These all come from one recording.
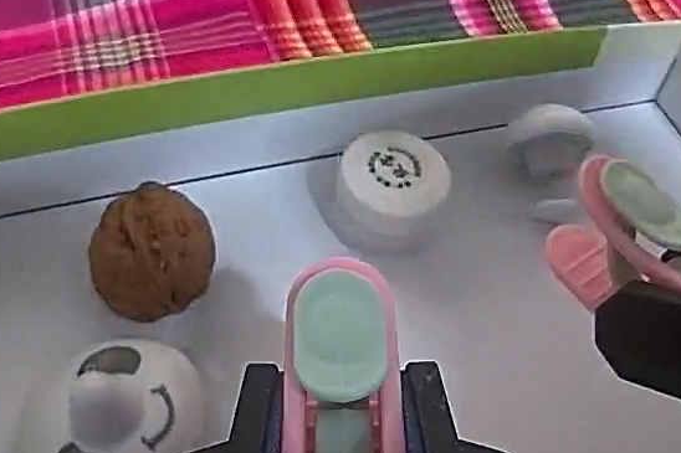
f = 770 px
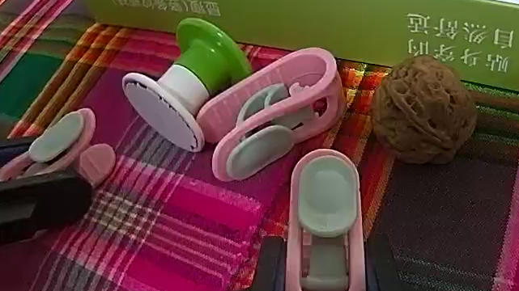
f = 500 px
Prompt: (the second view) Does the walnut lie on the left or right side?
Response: Right.

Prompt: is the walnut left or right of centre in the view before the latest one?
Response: Left.

